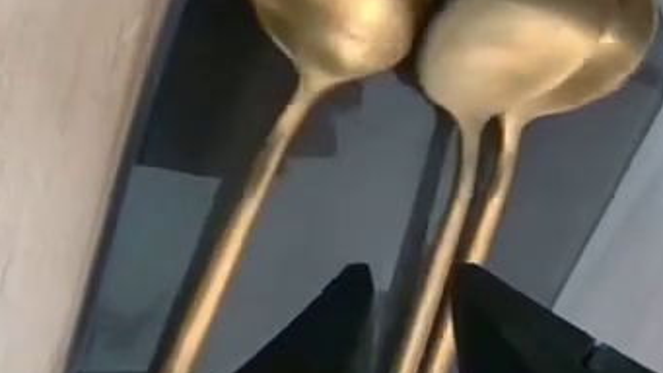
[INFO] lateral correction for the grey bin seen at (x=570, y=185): Right.
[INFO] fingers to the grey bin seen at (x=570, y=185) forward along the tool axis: 63 millimeters.
